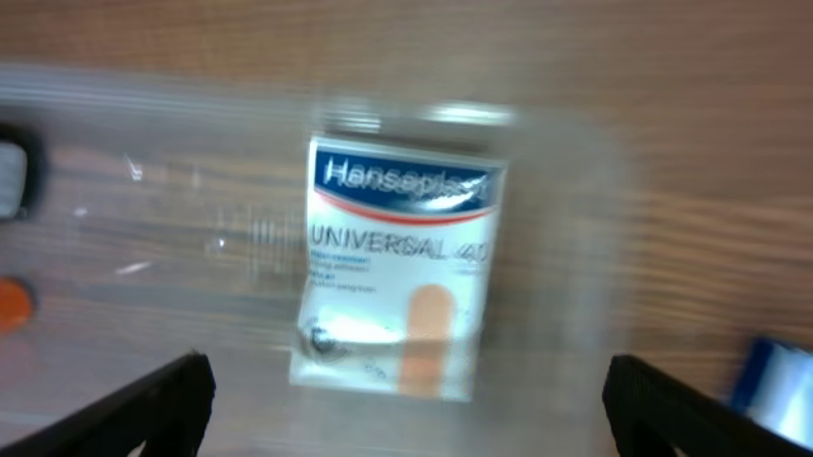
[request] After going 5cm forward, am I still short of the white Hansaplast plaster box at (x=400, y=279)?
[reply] yep
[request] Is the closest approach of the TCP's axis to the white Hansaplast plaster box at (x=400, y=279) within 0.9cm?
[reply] nope
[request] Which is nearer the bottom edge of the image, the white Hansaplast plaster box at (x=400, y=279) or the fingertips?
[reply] the fingertips
